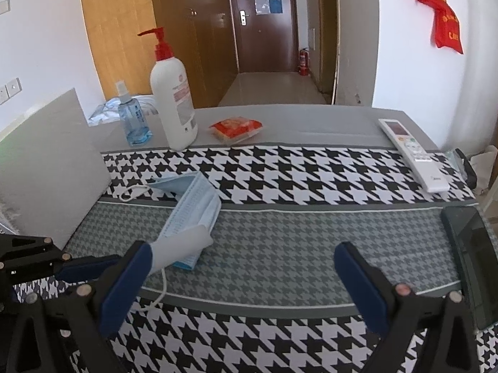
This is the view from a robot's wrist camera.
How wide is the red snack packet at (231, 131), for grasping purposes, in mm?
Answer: 70
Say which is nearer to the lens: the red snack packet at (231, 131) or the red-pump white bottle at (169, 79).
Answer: red-pump white bottle
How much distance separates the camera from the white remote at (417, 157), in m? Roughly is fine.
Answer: 0.25
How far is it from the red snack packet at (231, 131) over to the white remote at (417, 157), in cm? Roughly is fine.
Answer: 29
